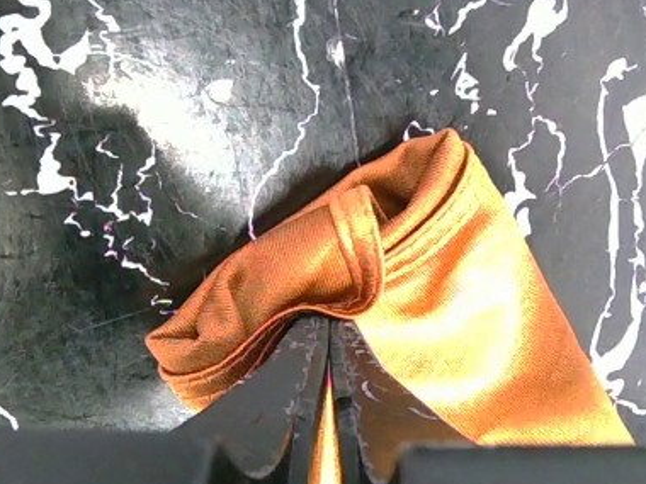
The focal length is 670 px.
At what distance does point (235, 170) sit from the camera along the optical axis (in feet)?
0.462

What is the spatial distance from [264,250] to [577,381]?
100 millimetres

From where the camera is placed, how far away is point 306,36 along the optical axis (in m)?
0.139

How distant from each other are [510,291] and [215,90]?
0.087 m

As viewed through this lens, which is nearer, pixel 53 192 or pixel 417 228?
pixel 53 192

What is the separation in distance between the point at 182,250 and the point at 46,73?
4.3cm

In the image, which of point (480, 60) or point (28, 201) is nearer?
point (28, 201)

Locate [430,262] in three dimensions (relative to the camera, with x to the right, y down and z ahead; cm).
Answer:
(2.5, 0.5, 15.3)

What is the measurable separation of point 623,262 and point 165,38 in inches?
5.75

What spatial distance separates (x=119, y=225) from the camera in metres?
0.134

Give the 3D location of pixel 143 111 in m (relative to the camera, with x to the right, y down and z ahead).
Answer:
(-0.035, -0.026, 0.130)

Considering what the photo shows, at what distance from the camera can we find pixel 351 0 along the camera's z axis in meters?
0.141

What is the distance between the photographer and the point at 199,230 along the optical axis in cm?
14.1

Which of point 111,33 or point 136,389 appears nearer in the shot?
point 111,33

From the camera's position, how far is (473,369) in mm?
167

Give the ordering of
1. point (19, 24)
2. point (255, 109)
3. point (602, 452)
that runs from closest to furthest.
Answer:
point (602, 452), point (19, 24), point (255, 109)

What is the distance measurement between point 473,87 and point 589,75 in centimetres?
3.7

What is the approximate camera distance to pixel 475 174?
0.154 metres

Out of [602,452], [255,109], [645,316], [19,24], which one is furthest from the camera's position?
[645,316]

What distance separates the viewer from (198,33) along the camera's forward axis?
0.130 m

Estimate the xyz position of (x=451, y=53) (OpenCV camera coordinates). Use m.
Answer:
(0.030, -0.044, 0.154)

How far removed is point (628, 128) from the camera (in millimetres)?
183
